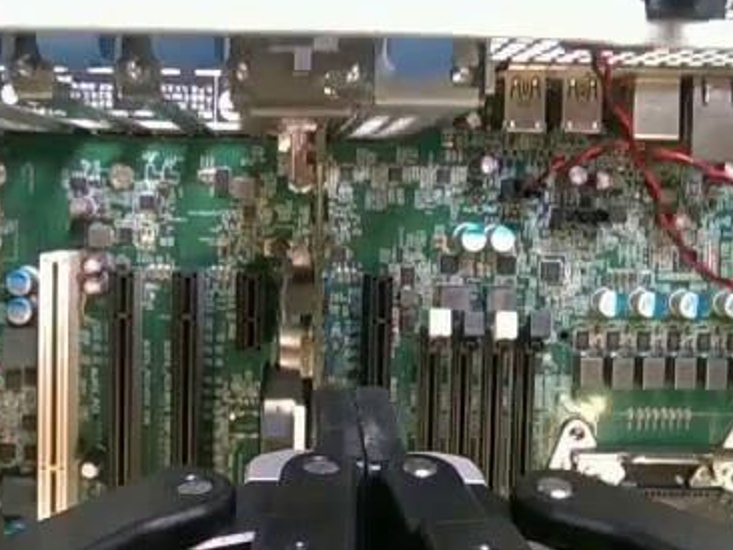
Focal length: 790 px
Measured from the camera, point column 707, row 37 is 0.111 m away.
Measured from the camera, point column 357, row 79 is 0.145 m away.
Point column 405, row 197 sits 0.260 m from the camera.
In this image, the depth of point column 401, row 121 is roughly 0.177 m.
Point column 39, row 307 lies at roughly 0.240 m from the camera.
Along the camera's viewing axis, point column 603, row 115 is 0.251 m out.
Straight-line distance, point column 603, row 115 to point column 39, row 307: 0.187 m.
